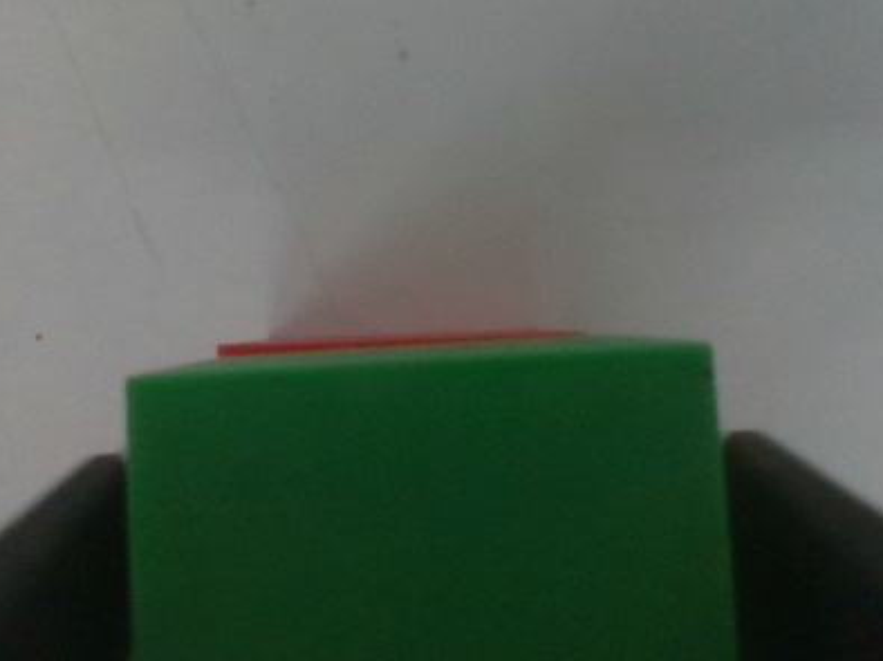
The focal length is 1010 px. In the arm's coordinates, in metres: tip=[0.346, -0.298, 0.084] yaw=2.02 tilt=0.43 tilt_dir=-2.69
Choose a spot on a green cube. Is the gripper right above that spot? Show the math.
Green cube: pixel (424, 503)
Going straight down, the gripper lands at: (437, 506)
Gap right in the picture ≈ -0.002 m
Gap up in the picture ≈ 0.008 m
Picture right, in the arm's axes = (cos(yaw), sin(yaw)) = (cos(2.02), sin(2.02)) = (-0.434, 0.901)
Picture up, in the arm's axes = (-sin(yaw), cos(yaw)) = (-0.901, -0.434)
Move = gap right · picture right + gap up · picture up = -0.002 · (-0.434, 0.901) + 0.008 · (-0.901, -0.434) = (-0.006, -0.005) m
Target = tip + move = (0.346, -0.298) + (-0.006, -0.005) = (0.340, -0.303) m
Distance to move = √((-0.006)² + (-0.005)²) = 0.008 m
Lined up (within 0.02 m)? 0.008 < 0.02, so yes
